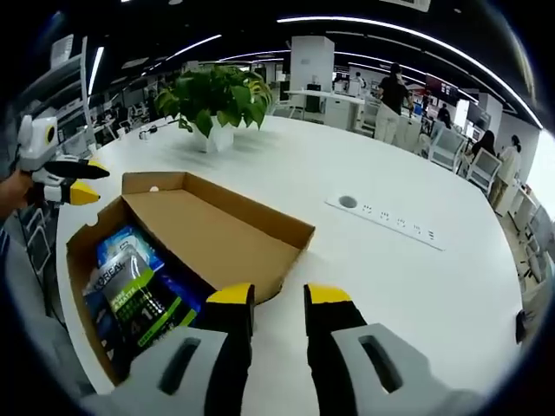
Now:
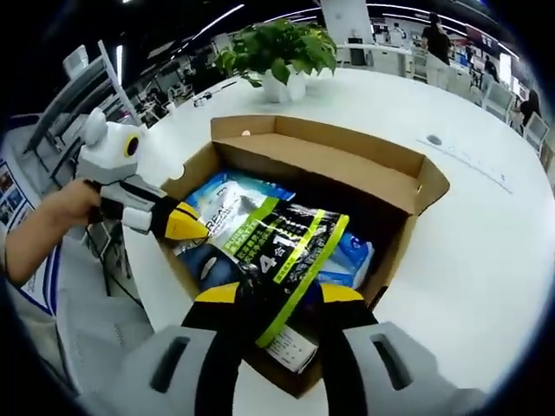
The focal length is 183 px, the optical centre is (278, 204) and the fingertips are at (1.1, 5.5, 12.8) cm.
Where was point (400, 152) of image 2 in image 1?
[290, 223]
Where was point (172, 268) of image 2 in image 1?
[77, 308]
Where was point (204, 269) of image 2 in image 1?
[98, 316]
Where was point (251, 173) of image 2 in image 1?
[145, 234]
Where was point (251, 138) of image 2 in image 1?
[156, 195]
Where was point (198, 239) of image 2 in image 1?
[97, 285]
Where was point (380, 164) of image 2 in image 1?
[269, 235]
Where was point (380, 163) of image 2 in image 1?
[269, 234]
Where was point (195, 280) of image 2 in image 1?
[93, 322]
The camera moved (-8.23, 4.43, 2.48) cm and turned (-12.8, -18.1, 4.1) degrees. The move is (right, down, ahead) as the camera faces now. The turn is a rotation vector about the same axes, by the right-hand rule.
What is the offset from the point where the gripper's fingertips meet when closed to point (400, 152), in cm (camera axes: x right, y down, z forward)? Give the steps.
Match in image 1: (290, 223)
Lens distortion: too large to triangulate
Depth by eye: about 21.9 cm
Right of the camera: about 18.0 cm
Down from the camera: about -7.8 cm
From the fingertips = (right, down, depth) - fingertips = (18.0, -7.8, 21.9) - (1.1, 5.5, 12.8) = (16.9, -13.3, 9.1) cm
If I closed now, would that point be between the fingertips? no
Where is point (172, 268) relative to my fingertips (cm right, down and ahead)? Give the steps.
Match in image 1: (77, 308)
Lens distortion: too large to triangulate
Depth by eye: about 13.7 cm
Right of the camera: about -9.5 cm
Down from the camera: about 5.7 cm
From the fingertips = (right, down, depth) - fingertips = (-9.5, 5.7, 13.7) - (1.1, 5.5, 12.8) = (-10.6, 0.2, 0.9) cm
If I closed now, would that point be between the fingertips? no
